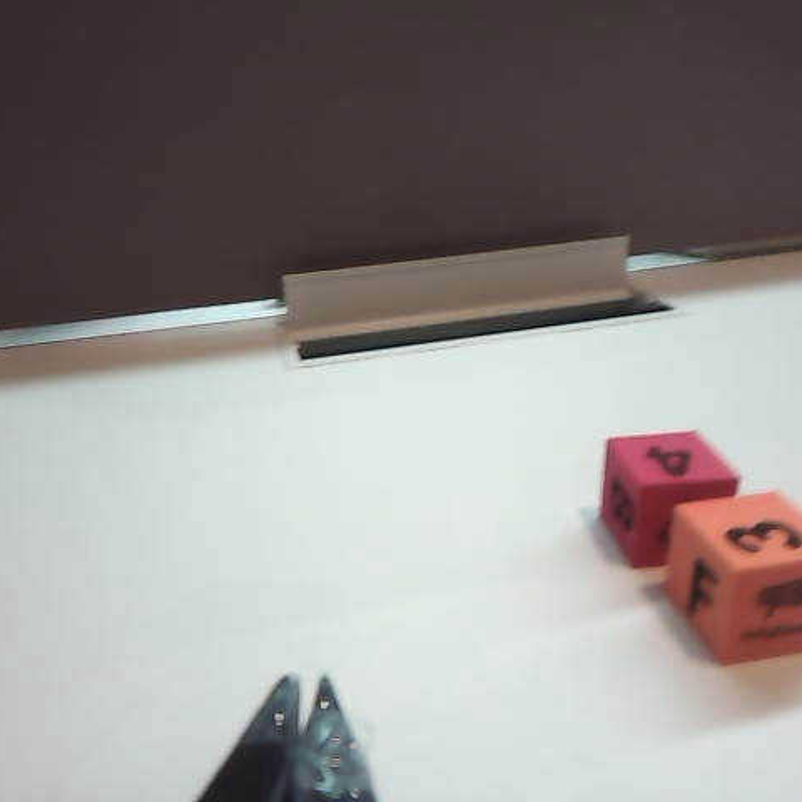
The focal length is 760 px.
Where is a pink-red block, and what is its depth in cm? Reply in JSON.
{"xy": [665, 492], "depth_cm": 37.3}
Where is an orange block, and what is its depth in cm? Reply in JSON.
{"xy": [754, 577], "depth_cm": 31.1}
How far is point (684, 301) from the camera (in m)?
0.772
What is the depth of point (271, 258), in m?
0.764
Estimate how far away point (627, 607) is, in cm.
36.5
